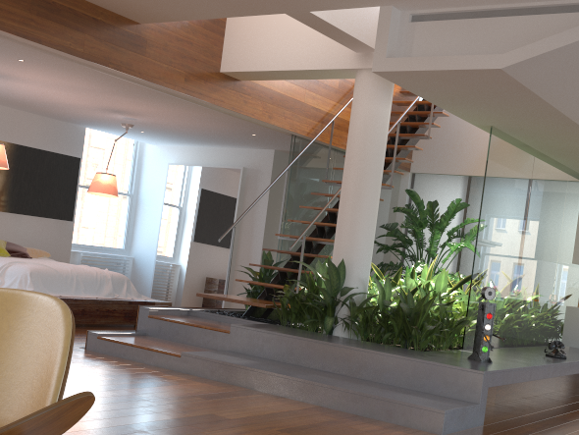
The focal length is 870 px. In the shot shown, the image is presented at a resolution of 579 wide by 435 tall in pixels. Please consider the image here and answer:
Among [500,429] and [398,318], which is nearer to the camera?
[500,429]

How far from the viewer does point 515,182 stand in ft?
26.7

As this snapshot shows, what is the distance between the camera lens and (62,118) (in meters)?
10.9

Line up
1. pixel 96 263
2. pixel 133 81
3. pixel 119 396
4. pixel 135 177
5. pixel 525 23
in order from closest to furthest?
pixel 119 396
pixel 525 23
pixel 133 81
pixel 96 263
pixel 135 177

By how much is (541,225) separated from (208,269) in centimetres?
467

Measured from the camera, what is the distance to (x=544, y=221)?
8945 millimetres

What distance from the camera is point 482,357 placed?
6.55 metres

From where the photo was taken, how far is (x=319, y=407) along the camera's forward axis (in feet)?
18.8

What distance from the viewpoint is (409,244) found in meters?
10.2

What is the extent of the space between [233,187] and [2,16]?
19.7ft

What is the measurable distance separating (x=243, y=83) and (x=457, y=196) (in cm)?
408

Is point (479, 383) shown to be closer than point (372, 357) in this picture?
Yes

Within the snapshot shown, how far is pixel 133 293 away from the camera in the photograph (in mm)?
9651

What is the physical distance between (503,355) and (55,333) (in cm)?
531

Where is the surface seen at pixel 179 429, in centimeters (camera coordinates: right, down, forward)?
(-57, 110, 445)

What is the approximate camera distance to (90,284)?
9084 mm

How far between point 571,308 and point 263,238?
3909mm

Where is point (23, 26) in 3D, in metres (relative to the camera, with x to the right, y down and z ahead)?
(-1.89, -1.36, 6.12)

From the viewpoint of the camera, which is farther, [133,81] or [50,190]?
[50,190]

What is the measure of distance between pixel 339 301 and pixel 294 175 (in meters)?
2.70

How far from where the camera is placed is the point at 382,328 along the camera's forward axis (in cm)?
698

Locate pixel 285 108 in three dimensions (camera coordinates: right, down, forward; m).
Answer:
(-0.05, -1.12, 9.05)

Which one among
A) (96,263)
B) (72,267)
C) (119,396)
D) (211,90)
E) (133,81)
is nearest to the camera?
(119,396)
